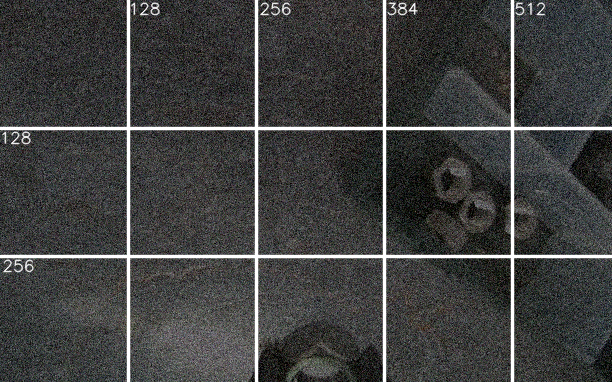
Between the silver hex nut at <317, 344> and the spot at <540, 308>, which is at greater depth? The spot at <540, 308>.
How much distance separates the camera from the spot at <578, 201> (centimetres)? 15.8 cm.
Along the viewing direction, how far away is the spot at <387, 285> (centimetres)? 20.0 cm.
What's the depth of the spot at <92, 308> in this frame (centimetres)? 17.1 cm.
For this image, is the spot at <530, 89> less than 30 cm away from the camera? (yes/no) Yes.
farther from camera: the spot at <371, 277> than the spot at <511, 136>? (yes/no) Yes.
